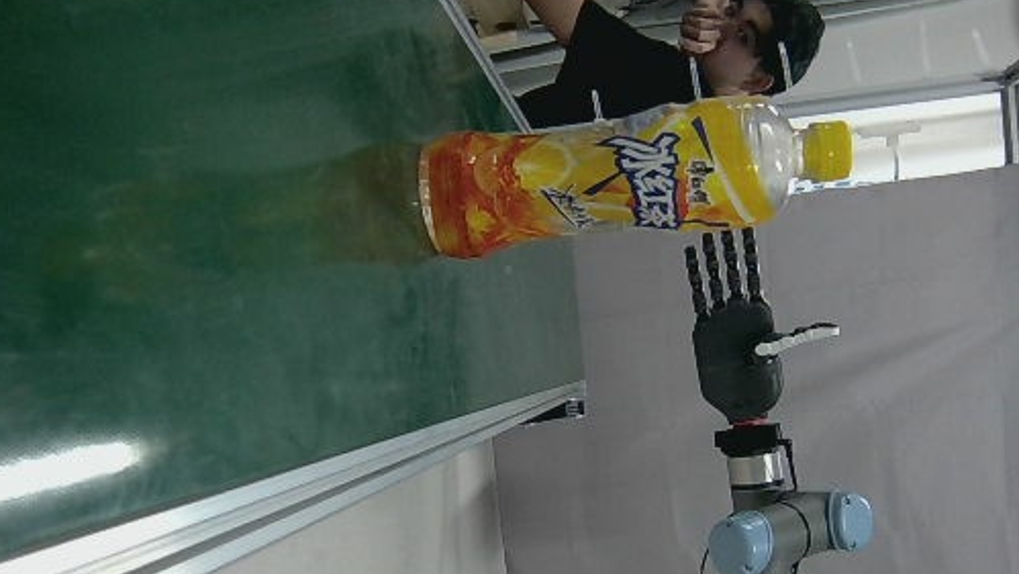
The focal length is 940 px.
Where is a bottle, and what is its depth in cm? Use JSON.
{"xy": [715, 162], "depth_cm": 45.3}
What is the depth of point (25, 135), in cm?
17.2
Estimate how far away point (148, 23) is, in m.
0.22
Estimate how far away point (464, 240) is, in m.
0.49
